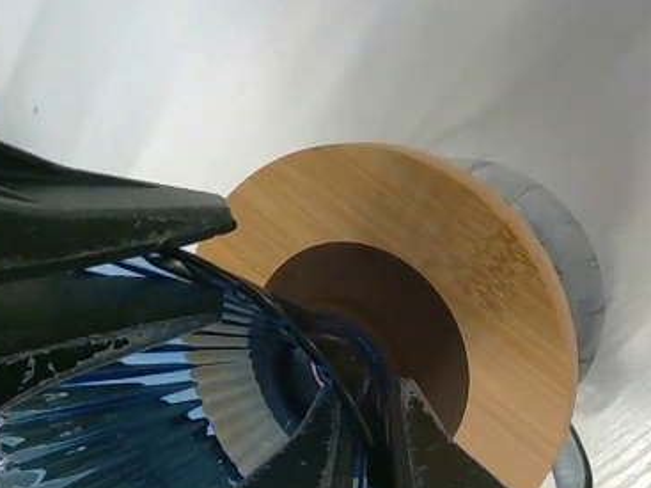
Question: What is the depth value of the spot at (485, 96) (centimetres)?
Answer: 26.9 centimeters.

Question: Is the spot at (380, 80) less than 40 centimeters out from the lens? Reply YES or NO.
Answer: YES.

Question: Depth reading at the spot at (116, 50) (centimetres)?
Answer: 36.5 centimeters.

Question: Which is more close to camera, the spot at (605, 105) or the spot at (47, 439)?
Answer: The spot at (47, 439).

